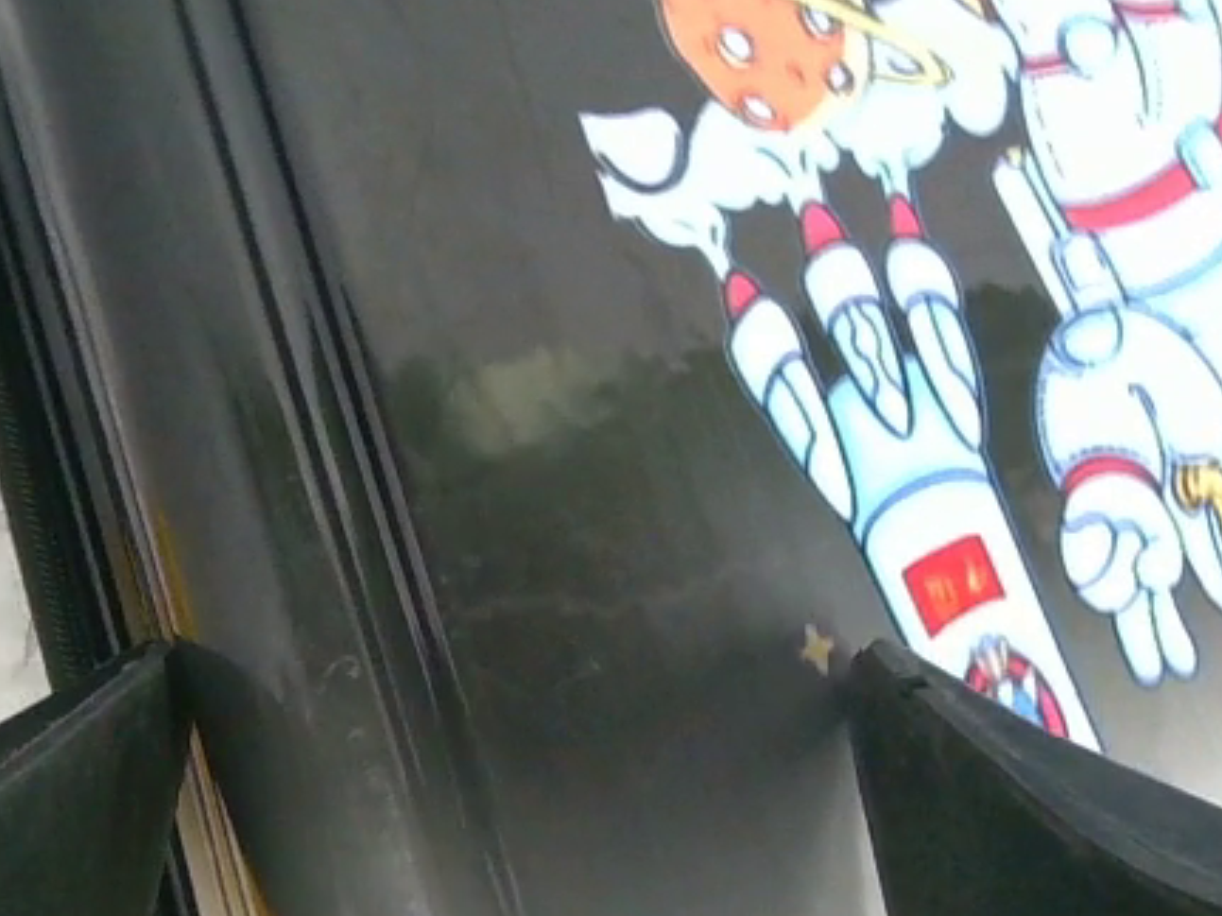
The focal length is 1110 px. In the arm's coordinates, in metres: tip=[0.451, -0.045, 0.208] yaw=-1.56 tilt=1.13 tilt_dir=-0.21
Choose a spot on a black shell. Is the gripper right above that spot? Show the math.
Black shell: at (574, 540)
Going straight down, the gripper lands at: (525, 664)
Offset right in the image ≈ -0.001 m
Offset up in the image ≈ 0.015 m
Image right, in the arm's axes = (cos(yaw), sin(yaw)) = (cos(-1.56), sin(-1.56)) = (0.011, -1.000)
Image up, in the arm's axes = (-sin(yaw), cos(yaw)) = (1.000, 0.011)
Move = offset right × image right + offset up × image up = -0.001 × (0.011, -1.000) + 0.015 × (1.000, 0.011) = (0.015, 0.001) m
Goal = tip + move = (0.451, -0.045) + (0.015, 0.001) = (0.466, -0.044) m
Length of the move = √(0.015² + 0.001²) = 0.015 m
Lined up (within 0.02 m)? 0.015 < 0.02, so yes
